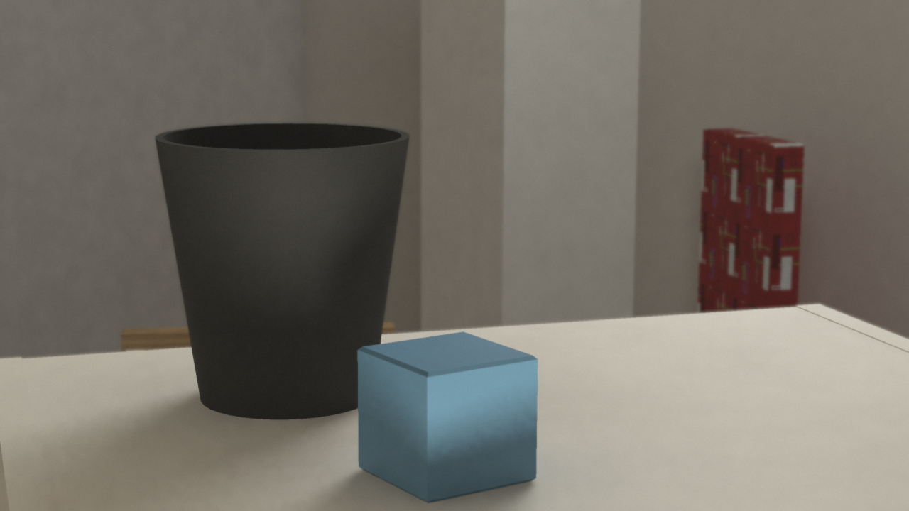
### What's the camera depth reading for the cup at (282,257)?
Estimated at 0.56 metres.

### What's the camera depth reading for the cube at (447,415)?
Estimated at 0.49 metres.

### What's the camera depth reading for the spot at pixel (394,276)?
Estimated at 4.59 metres.

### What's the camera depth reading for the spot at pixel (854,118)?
Estimated at 3.69 metres.

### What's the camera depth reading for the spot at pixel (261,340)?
Estimated at 0.57 metres.

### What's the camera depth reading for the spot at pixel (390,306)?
Estimated at 4.61 metres.

